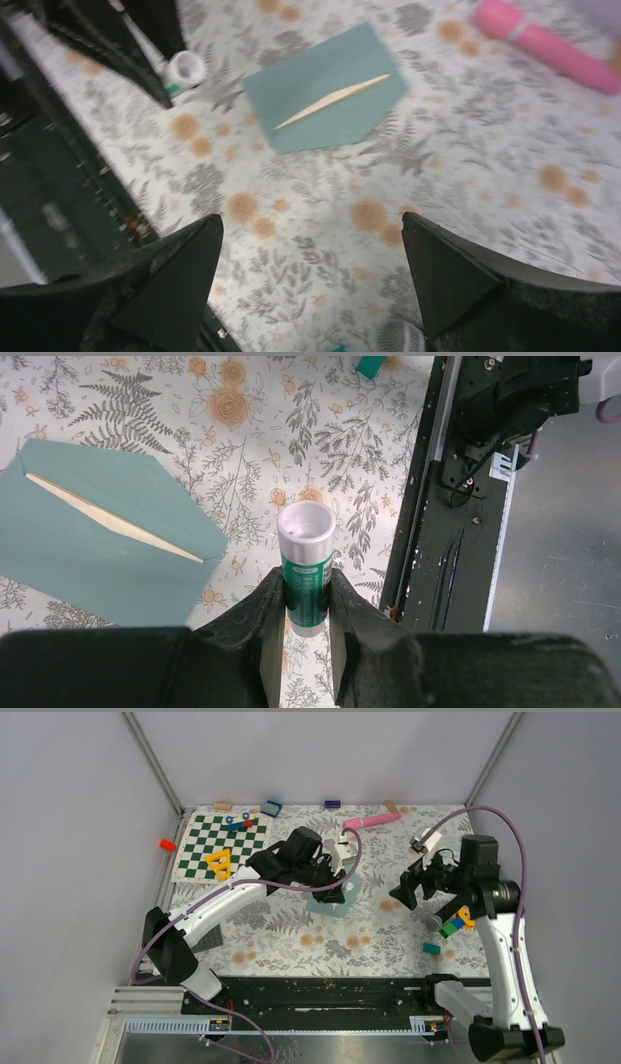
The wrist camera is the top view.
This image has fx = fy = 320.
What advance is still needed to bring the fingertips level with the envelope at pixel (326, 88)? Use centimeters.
32.1

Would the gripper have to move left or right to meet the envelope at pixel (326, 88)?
right

